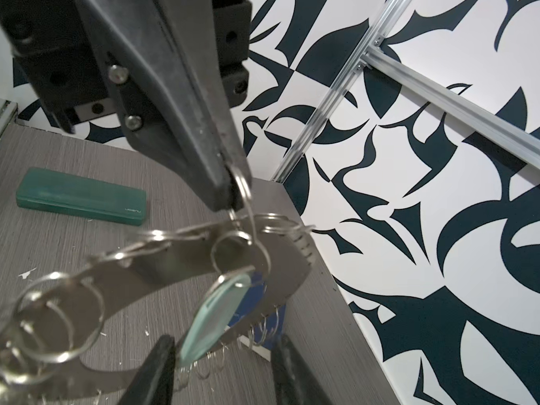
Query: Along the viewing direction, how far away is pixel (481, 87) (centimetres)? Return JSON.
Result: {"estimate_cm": 53.9}
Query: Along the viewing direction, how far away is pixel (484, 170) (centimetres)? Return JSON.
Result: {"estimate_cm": 52.4}
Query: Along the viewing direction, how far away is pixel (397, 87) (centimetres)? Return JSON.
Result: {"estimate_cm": 65.9}
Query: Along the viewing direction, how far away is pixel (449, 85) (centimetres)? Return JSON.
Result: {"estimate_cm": 57.8}
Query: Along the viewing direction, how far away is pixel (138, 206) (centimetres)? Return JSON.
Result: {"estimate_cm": 45.8}
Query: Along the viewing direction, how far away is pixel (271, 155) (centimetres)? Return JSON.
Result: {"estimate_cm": 86.2}
